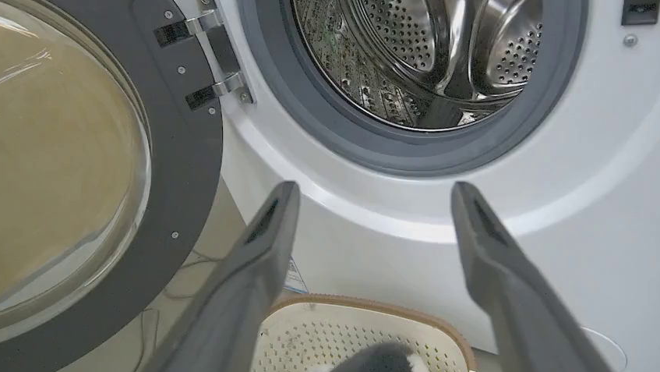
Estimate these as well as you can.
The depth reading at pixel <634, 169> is 0.277 metres.
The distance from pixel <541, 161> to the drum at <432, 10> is 0.441 metres.
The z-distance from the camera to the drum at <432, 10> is 0.662 metres.
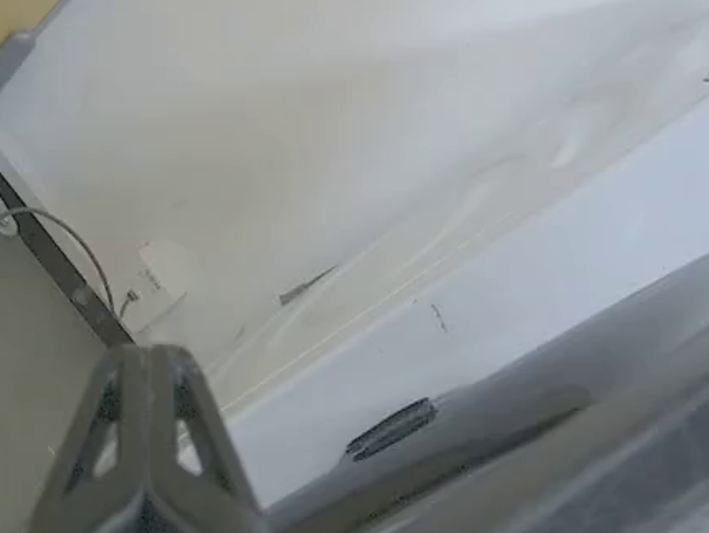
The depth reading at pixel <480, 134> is 1.028 metres.
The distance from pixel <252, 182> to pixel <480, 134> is 0.289 metres.
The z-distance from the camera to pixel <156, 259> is 1.136 metres.
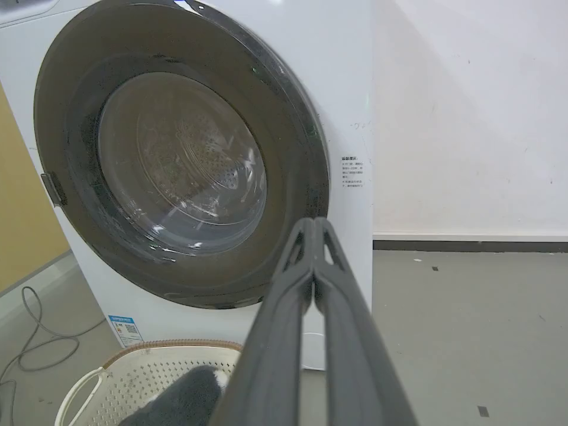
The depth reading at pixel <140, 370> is 0.597 metres.
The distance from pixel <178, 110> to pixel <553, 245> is 1.146 metres.
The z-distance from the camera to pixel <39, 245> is 1.082 metres.
